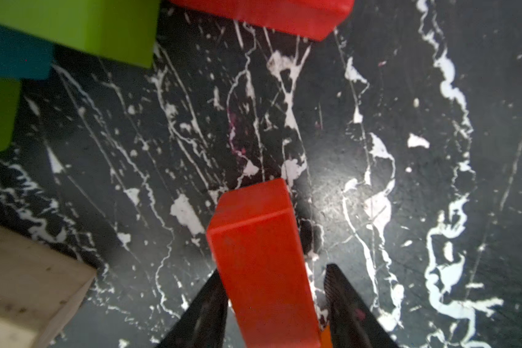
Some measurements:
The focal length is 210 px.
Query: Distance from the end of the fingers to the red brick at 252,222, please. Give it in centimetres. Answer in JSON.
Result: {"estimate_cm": 4.5}
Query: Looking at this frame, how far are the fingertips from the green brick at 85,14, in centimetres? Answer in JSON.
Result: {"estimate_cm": 10.6}
